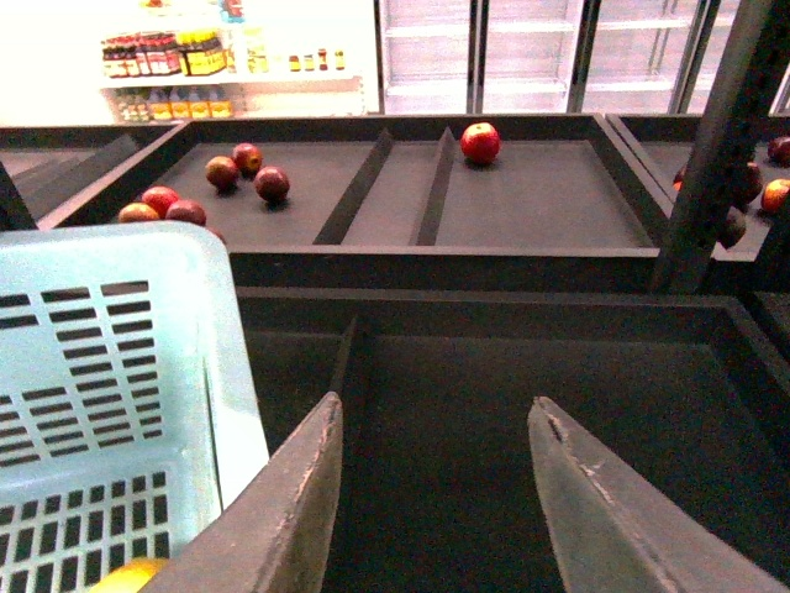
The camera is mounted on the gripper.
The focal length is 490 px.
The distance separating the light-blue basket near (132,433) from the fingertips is 348 millimeters.
